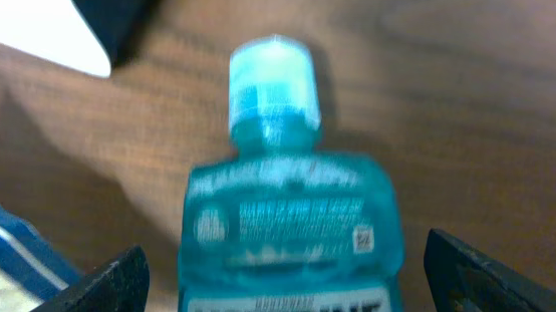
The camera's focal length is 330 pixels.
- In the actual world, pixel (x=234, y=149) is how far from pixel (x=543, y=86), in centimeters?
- 13.1 centimeters.
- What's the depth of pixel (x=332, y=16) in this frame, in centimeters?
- 15.0 centimeters.
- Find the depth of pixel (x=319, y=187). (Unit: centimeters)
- 8.8 centimeters.
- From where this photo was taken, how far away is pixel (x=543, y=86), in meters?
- 0.134 meters.
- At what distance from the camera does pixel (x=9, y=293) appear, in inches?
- 4.1 inches.
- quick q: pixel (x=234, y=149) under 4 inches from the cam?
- No.
